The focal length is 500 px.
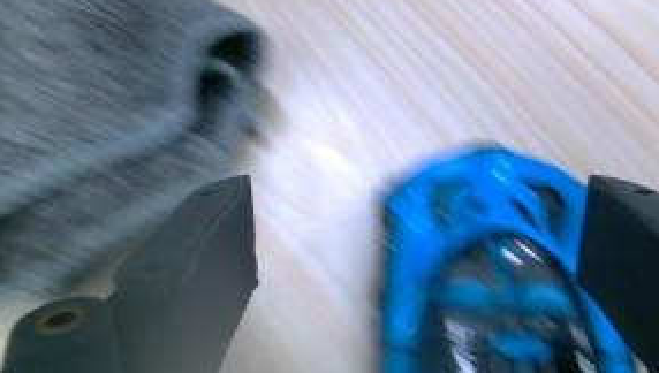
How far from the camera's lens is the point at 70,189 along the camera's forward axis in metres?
0.142

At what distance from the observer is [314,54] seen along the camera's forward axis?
19.3 centimetres

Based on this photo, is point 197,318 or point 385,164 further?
point 385,164

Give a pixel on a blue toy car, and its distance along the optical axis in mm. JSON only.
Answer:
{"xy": [510, 316], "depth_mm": 118}

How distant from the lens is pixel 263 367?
0.147 metres

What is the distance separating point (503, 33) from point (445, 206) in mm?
89

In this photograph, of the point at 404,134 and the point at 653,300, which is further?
the point at 404,134

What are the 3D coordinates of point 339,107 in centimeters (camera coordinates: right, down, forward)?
(0.4, -2.9, 18.2)

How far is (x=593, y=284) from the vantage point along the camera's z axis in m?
0.100

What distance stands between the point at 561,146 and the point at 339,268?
86 mm

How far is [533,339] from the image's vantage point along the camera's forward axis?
113 mm

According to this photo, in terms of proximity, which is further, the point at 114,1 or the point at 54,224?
the point at 114,1

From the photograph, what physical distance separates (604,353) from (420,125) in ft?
0.304

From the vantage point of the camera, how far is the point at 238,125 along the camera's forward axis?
166 millimetres

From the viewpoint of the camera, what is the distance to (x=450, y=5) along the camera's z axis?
196 mm

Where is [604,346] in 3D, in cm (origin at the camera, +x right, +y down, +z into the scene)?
(6.7, 3.9, 11.6)

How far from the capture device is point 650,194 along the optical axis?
8.4cm

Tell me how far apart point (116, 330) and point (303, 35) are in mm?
152
